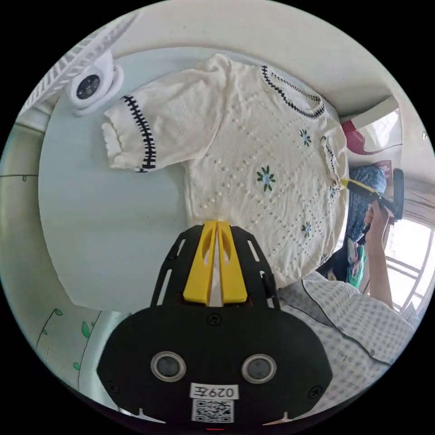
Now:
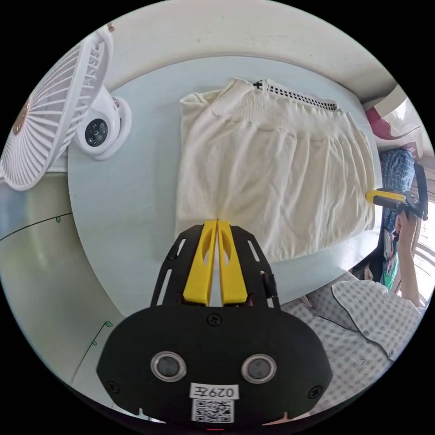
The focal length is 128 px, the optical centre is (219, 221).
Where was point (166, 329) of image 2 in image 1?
on the gripper
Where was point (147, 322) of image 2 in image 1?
on the gripper
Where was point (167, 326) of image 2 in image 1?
on the gripper
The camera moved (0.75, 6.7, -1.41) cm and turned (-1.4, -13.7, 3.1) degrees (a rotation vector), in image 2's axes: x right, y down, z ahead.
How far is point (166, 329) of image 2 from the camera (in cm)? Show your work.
Same point in image 1: it moves with the camera, so can't triangulate
Depth by eye ≈ 4.0 cm
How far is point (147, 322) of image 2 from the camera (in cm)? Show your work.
Same point in image 1: it moves with the camera, so can't triangulate
Depth by eye ≈ 4.1 cm
